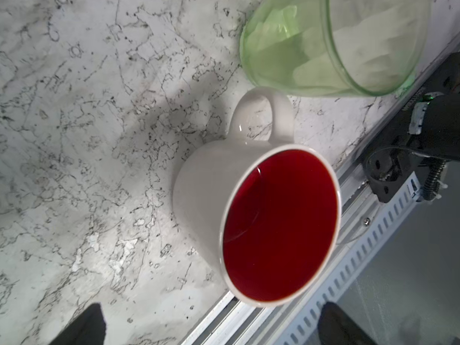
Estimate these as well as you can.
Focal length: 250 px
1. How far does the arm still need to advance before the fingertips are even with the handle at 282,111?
3.1 in.
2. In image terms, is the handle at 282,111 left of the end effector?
Nope.
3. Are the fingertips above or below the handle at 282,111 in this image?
Below.
